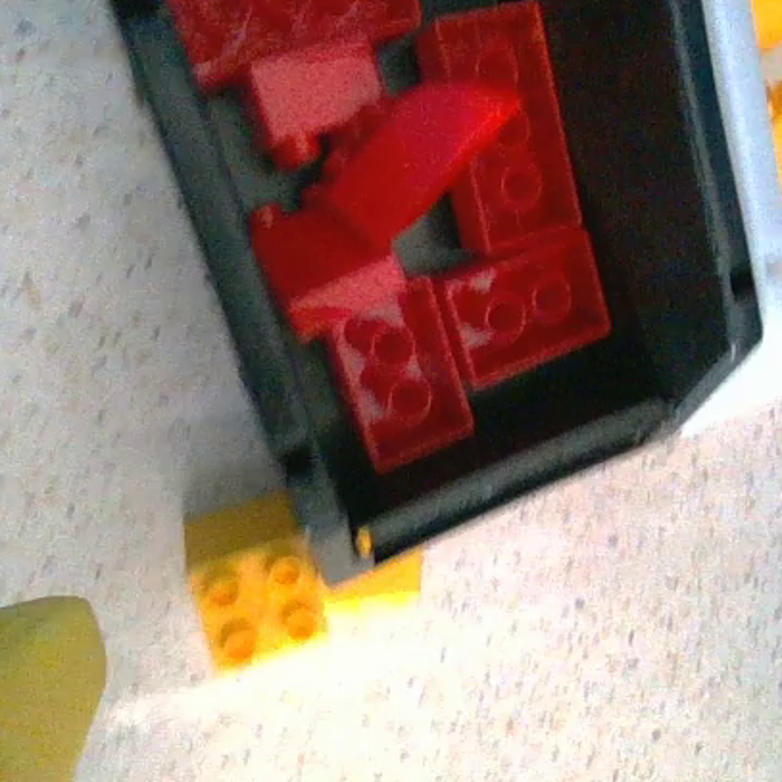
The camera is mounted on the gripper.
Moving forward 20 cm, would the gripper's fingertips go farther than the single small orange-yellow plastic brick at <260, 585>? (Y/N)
Y
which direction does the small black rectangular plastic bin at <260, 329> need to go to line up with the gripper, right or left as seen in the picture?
Right
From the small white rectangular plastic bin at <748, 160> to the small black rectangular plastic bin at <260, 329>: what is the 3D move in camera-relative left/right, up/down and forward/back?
10.8 cm left, then 4.1 cm down, then 2.7 cm back
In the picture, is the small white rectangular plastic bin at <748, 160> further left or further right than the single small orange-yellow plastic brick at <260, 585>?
Right
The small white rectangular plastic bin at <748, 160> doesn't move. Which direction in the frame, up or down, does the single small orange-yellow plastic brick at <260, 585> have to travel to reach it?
Up
